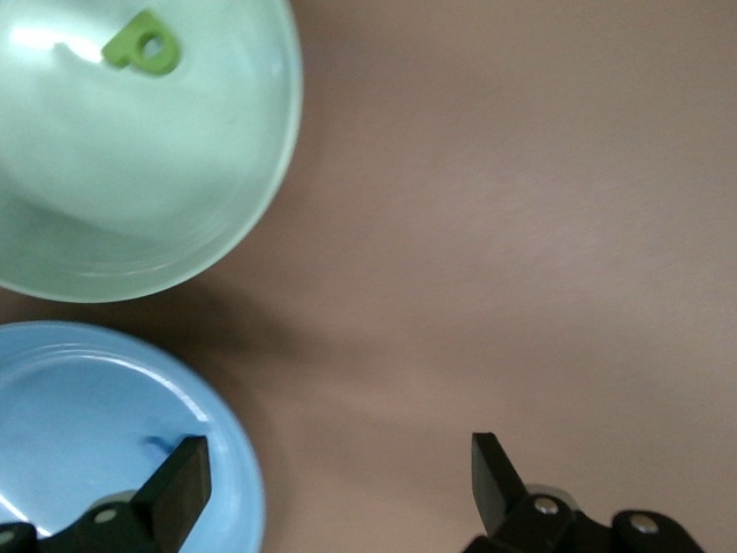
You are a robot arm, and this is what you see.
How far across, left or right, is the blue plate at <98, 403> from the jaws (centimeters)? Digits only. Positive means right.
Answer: -13.6
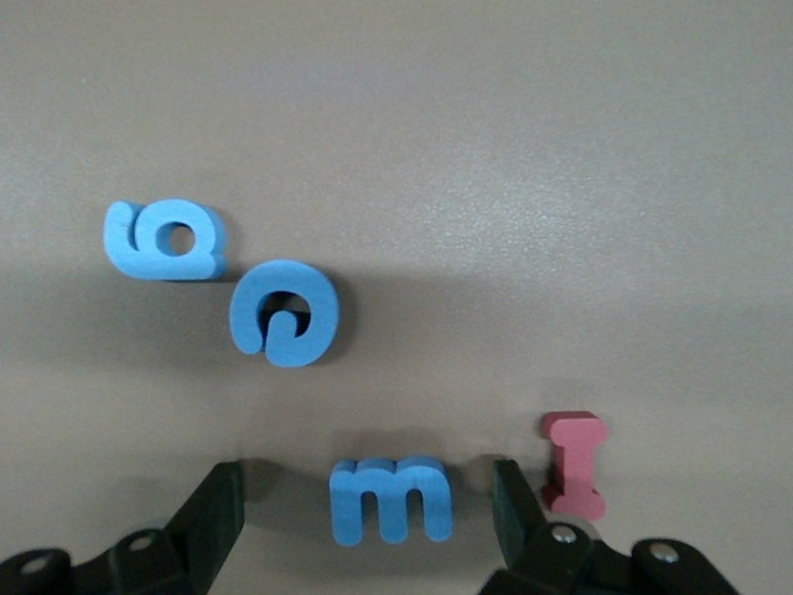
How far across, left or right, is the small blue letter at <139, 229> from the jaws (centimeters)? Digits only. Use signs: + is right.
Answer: -6.5
